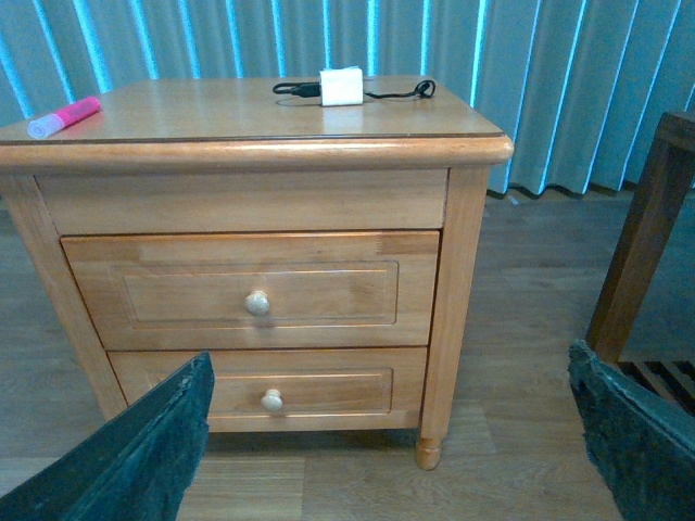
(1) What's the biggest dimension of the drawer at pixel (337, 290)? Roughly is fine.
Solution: 0.37 meters
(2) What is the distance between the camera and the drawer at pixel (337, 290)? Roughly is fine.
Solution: 0.45 meters
